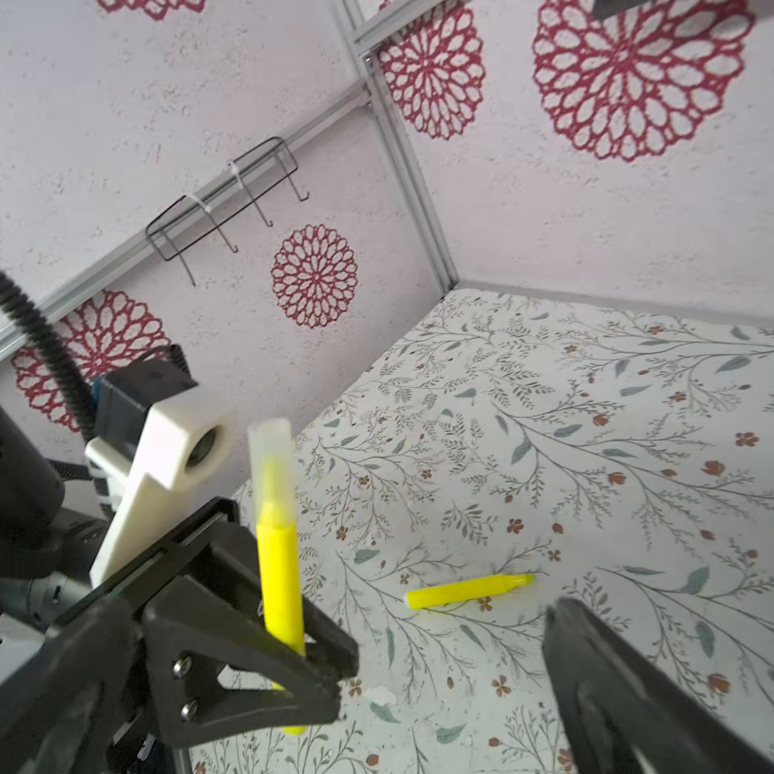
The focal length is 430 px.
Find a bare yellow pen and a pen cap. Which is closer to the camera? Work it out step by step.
Bare yellow pen: pixel (496, 584), depth ≈ 39.9 cm
Pen cap: pixel (269, 493), depth ≈ 14.9 cm
Compare the depths: 14.9 < 39.9
Closer to the camera: pen cap
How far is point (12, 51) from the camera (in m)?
0.521
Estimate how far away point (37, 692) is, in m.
0.068
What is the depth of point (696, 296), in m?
0.541
